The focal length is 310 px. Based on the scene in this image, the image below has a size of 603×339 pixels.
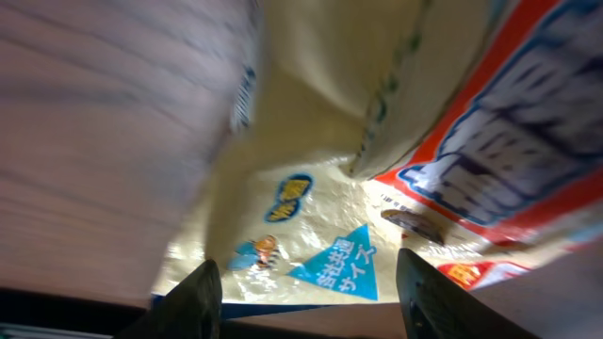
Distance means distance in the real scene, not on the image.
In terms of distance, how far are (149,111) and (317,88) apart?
6.2 cm

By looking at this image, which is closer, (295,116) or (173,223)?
(295,116)

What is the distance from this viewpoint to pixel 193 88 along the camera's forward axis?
0.336 feet

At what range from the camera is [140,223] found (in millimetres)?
158

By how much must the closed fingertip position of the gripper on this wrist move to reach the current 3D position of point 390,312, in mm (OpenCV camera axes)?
(68, 71, 129)

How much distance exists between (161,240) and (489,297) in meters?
0.21

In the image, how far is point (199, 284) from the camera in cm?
7.7

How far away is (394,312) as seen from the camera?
22.3 cm

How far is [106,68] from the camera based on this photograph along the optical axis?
98 mm

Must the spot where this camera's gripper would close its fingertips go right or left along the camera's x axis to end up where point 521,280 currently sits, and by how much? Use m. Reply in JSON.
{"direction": "right", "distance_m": 0.135}

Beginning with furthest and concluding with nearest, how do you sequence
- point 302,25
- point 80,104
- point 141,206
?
1. point 141,206
2. point 80,104
3. point 302,25

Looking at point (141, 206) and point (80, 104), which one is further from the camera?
point (141, 206)

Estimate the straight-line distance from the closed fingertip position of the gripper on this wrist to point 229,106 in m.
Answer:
0.06

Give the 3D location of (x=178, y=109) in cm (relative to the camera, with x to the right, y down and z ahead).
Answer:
(-4.3, -2.1, 10.8)

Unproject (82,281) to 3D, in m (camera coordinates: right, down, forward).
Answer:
(-0.150, 0.078, 0.210)

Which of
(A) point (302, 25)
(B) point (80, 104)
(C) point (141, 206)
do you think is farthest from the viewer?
(C) point (141, 206)

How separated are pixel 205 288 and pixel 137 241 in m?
0.11

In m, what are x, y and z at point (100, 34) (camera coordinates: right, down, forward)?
(-0.059, -0.040, 0.091)

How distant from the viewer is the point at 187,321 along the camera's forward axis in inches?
2.80

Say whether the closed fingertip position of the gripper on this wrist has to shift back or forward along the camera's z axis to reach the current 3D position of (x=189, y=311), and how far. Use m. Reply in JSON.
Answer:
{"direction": "back", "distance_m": 0.023}

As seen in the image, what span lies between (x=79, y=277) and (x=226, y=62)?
0.20 meters

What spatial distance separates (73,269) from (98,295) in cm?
3.9

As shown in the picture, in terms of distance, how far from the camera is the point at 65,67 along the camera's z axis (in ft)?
0.32

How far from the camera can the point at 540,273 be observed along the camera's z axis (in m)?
0.18

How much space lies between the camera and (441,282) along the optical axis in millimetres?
70

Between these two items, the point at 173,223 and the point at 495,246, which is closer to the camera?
the point at 495,246

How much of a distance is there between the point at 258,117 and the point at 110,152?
0.07 meters
